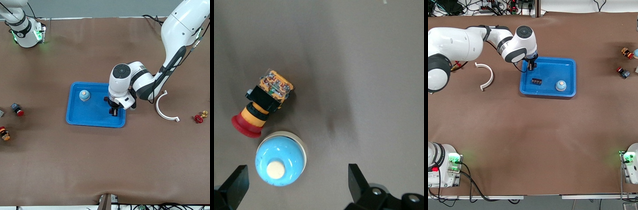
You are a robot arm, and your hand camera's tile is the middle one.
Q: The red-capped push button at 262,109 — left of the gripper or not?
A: yes
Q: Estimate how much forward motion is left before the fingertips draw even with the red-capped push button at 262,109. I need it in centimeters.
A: 3.0 cm ahead.
